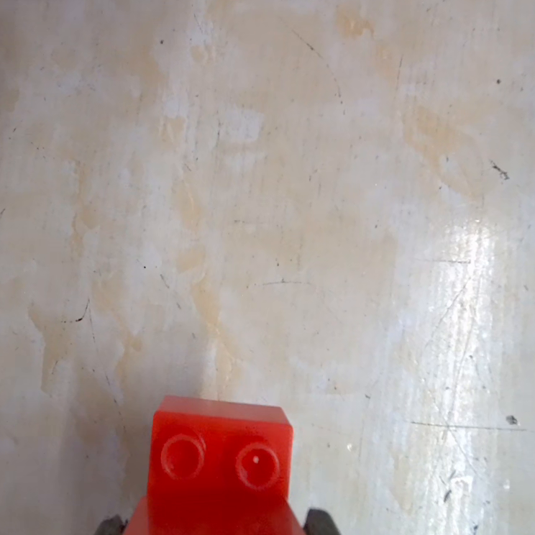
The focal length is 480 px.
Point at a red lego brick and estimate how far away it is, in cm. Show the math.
Location: (221, 446)
Opposite edges: (151, 448), (290, 459)
Size in pixels = sqrt((290 - 151)^2 + (459 - 448)^2) = 139 px
Real size: about 3.1 cm
Depth = focal length * real size / size in pixels = 480 * 3.1 / 139 = 10.7 cm
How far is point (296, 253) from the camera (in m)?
0.173
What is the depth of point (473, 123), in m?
0.177
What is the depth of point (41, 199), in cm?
17.8
